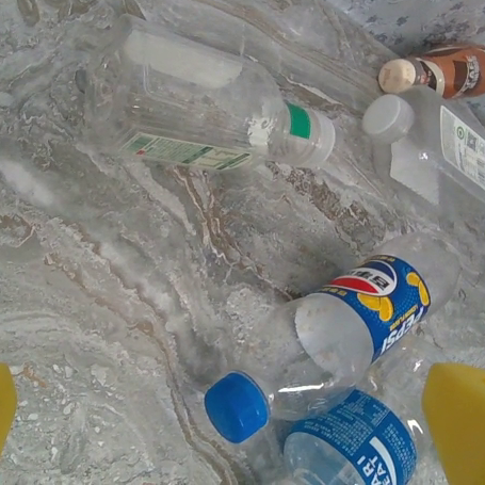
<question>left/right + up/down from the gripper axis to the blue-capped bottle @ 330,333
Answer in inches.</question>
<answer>Right by 2.5 in, down by 3.1 in</answer>
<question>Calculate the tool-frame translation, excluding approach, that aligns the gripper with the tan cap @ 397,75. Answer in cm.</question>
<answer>Right by 17.8 cm, up by 3.3 cm</answer>
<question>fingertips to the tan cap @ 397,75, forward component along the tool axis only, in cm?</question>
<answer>37.1 cm</answer>
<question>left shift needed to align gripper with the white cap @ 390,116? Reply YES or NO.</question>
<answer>NO</answer>
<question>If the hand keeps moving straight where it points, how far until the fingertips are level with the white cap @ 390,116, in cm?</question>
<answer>29.7 cm</answer>
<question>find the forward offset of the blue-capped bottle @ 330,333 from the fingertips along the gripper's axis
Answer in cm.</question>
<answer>11.6 cm</answer>
